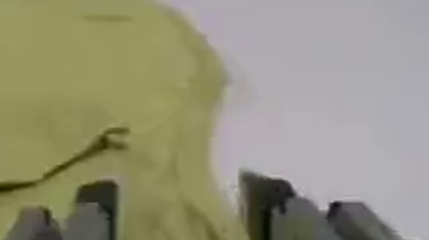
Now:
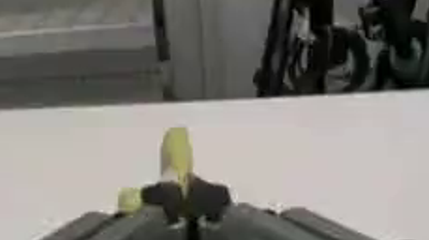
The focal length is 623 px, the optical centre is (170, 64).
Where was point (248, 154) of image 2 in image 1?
out of view
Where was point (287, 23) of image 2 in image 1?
out of view
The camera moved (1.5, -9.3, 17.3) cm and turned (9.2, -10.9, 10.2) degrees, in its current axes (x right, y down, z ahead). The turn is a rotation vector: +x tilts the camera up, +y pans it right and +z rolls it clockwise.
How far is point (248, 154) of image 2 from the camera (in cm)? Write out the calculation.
Same point in image 1: out of view, so can't triangulate
Depth by eye ≈ 46.4 cm
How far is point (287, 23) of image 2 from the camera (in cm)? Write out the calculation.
Same point in image 1: out of view, so can't triangulate
Depth by eye ≈ 107.5 cm
